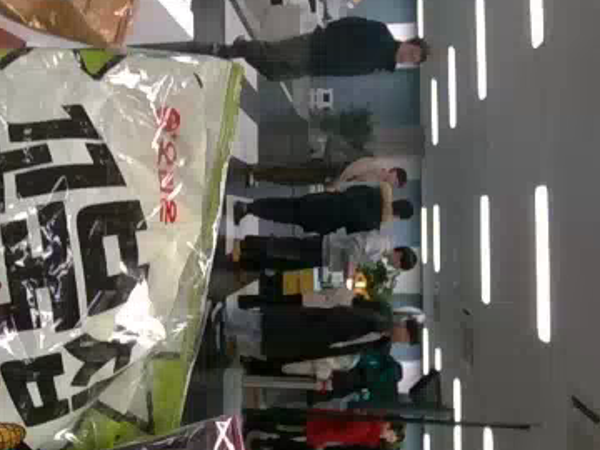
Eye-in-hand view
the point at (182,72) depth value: 0.24 meters
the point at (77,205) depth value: 0.21 meters
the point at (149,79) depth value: 0.23 meters
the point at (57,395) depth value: 0.21 meters
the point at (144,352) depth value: 0.23 meters
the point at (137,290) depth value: 0.22 meters
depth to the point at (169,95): 0.24 meters
